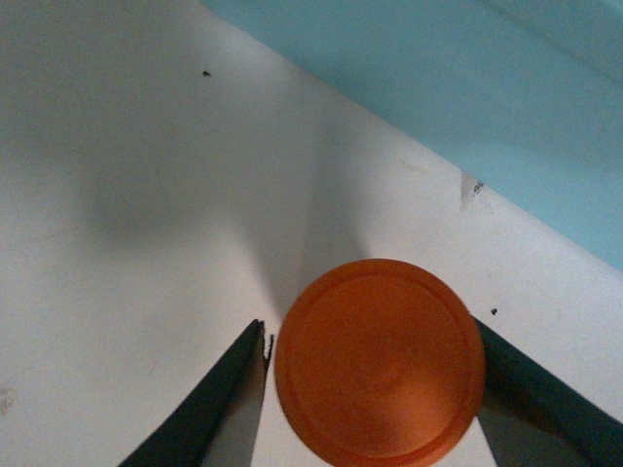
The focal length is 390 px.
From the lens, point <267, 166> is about 17 cm away.
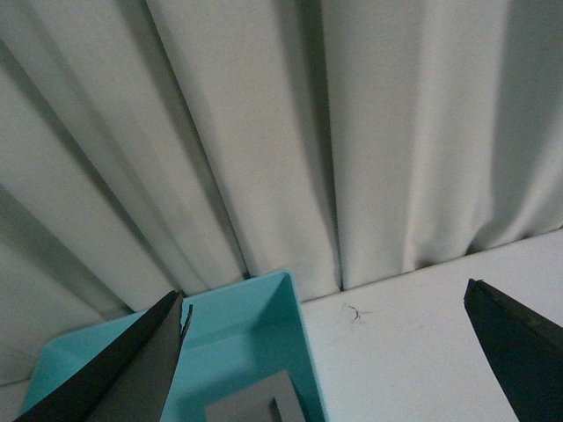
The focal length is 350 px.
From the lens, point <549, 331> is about 8 cm away.
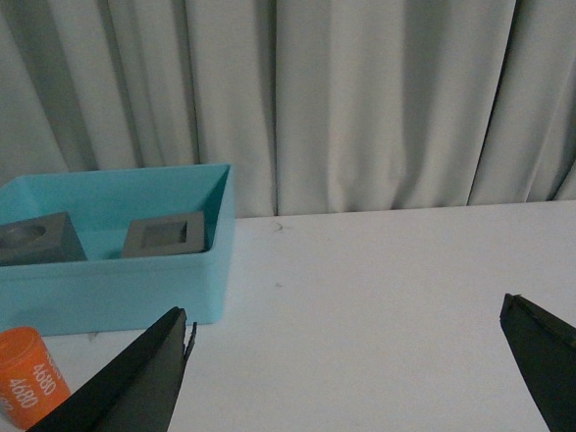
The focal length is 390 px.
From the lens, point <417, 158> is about 62 cm away.
